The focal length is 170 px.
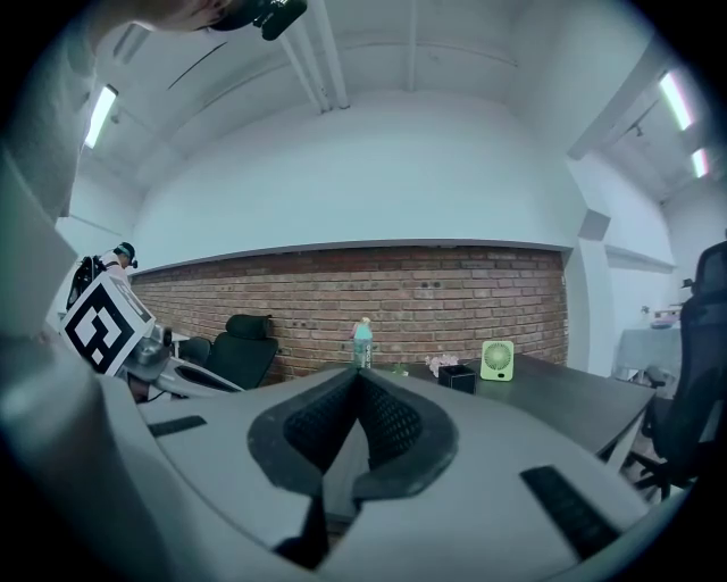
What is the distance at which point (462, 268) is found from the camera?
36.78 inches

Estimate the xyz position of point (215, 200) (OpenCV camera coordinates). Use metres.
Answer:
(-1.249, -0.736, 1.119)

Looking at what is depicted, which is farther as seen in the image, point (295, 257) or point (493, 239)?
point (295, 257)

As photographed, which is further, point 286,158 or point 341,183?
point 286,158

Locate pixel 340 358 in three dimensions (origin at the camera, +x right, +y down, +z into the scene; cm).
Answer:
(-12.2, 42.6, 96.2)

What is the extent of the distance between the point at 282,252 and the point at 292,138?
99.1cm

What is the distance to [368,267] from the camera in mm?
1016

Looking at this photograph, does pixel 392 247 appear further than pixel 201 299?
No

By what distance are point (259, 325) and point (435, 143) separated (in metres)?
1.647

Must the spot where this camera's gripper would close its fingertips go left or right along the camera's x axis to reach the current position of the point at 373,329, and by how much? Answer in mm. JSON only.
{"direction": "right", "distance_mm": 77}

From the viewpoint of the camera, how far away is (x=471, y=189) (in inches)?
33.75

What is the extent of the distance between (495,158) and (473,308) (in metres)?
1.086

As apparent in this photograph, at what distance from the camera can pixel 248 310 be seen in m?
1.097

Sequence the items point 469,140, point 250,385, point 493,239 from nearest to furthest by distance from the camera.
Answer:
point 250,385
point 493,239
point 469,140

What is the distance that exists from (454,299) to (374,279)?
1.599 ft

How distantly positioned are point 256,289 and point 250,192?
72.8cm

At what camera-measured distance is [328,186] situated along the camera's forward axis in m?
0.977

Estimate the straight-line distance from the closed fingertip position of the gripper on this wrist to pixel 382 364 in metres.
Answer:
0.892

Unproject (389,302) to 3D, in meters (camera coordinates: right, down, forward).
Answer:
(0.161, 0.095, 0.970)

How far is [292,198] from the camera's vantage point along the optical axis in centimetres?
100.1

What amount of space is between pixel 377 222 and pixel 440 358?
754 millimetres

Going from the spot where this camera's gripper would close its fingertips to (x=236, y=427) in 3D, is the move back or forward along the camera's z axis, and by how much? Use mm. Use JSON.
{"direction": "back", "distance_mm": 71}

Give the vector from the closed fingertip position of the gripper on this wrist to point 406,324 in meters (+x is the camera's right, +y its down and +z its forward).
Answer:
(0.262, 0.163, 0.833)

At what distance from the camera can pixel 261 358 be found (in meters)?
0.801

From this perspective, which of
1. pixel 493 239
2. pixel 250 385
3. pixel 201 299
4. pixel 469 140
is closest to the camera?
pixel 250 385

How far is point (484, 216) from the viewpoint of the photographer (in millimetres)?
824

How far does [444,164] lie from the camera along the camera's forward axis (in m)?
0.904
